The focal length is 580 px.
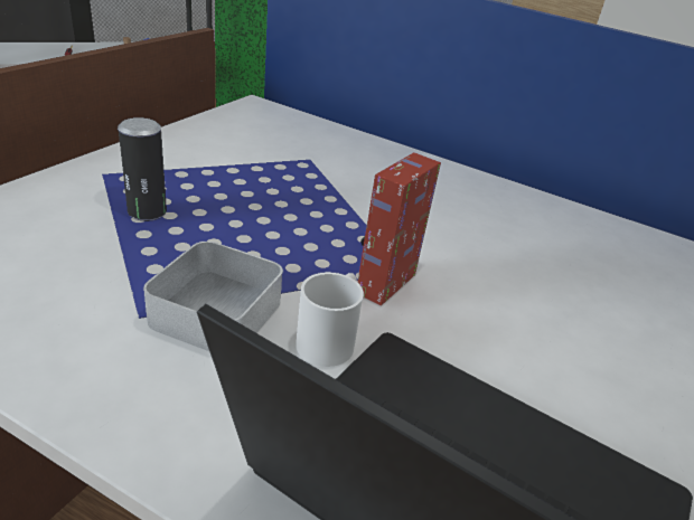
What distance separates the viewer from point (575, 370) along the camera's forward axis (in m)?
0.67

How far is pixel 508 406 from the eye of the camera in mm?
596

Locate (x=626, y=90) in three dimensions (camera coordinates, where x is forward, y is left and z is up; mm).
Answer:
(996, -487, 296)

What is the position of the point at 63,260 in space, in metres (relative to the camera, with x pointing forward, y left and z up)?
(0.733, 0.354, -0.001)

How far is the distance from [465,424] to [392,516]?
212 millimetres

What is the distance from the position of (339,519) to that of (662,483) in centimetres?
31.8

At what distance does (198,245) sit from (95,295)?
0.428 ft

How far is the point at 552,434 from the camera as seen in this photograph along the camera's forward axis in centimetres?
57.1

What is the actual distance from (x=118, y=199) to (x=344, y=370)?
467 mm

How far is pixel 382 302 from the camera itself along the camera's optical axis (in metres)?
0.72

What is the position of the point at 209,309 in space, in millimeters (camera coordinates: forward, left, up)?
(355, 84, -30)

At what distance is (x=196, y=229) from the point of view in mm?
823

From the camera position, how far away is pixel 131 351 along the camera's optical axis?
61.6 cm

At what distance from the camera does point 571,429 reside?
22.78 inches

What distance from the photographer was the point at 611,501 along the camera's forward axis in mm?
513

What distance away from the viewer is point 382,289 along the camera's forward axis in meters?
0.71

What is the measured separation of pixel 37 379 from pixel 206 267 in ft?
0.76
